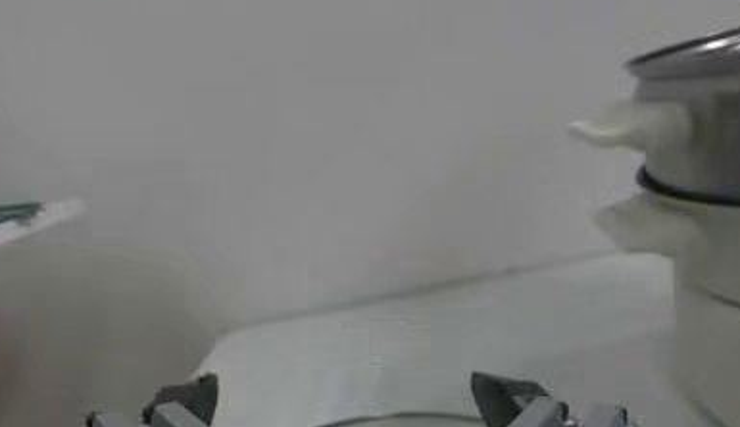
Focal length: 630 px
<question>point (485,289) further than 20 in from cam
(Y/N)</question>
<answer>Y.</answer>
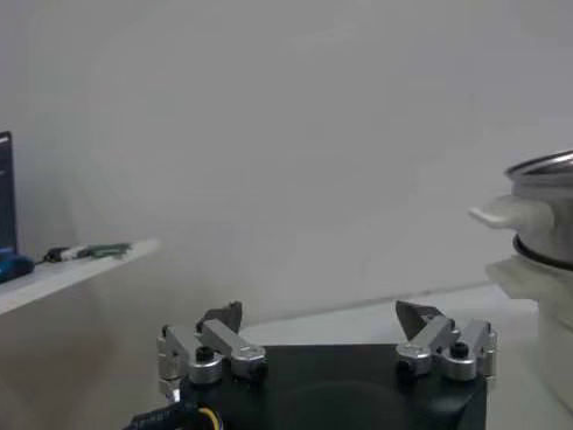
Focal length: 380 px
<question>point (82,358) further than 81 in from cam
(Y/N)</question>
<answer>N.</answer>
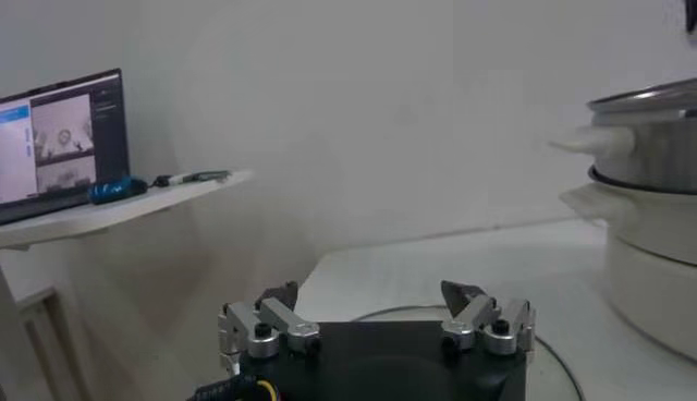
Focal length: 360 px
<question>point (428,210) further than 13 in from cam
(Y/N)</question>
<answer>Y.</answer>
